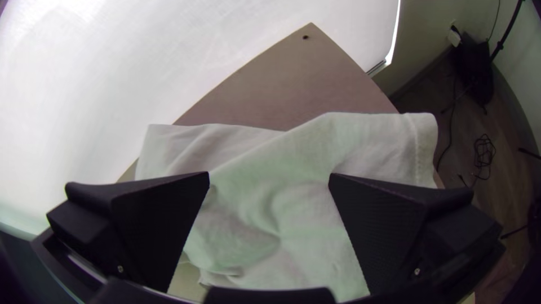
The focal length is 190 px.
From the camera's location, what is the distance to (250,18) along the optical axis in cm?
22.8

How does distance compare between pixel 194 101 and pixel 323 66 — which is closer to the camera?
pixel 323 66

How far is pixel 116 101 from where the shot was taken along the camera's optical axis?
0.724 feet

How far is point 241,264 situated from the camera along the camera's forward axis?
0.436ft

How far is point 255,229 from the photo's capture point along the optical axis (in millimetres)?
133

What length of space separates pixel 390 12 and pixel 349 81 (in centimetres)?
33.4

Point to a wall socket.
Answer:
(454, 37)

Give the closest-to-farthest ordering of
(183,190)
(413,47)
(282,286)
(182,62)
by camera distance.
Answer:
(183,190) < (282,286) < (182,62) < (413,47)

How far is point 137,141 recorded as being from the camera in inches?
11.60

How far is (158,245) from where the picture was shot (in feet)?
0.18

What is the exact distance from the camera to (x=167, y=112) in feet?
0.92

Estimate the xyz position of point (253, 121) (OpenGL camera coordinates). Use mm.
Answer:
(-17, 8, -204)

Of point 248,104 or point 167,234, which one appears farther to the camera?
point 248,104

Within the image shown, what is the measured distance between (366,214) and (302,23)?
27.8 centimetres

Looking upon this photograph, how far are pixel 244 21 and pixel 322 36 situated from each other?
0.341 feet

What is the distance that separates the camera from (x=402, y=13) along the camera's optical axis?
13.29 inches

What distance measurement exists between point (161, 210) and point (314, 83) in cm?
17.3

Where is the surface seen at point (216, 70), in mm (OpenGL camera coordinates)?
(-78, 85, -266)
